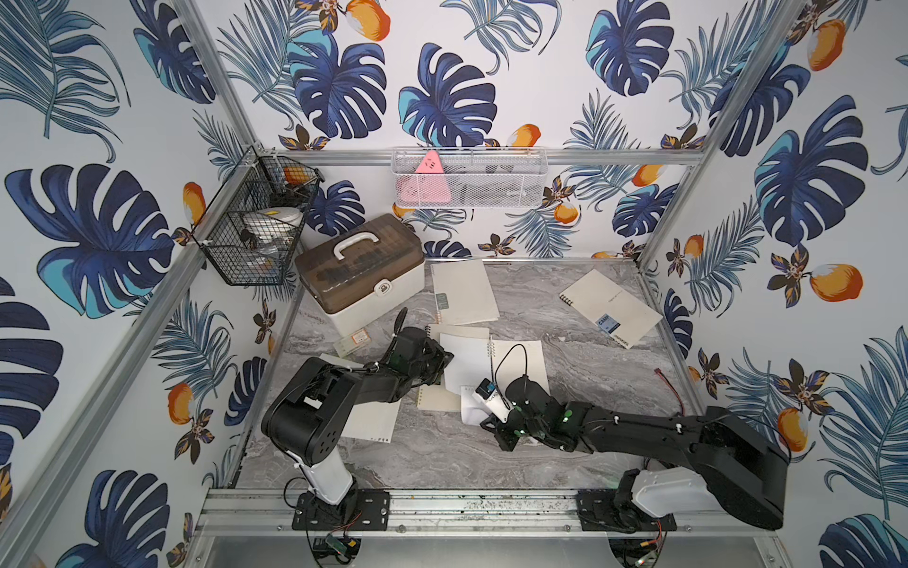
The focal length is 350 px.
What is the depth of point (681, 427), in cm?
48.6
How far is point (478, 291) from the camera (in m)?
1.148
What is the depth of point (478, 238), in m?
1.214
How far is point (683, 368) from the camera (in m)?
1.031
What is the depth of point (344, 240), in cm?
98.8
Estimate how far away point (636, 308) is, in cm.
111.4
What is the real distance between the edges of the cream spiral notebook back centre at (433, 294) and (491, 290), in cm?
19.1
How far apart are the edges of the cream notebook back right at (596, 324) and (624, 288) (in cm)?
17.4
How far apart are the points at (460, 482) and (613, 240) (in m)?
0.910
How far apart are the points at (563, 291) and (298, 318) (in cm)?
84.3
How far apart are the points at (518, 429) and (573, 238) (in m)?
0.736
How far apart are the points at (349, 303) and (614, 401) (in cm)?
74.6
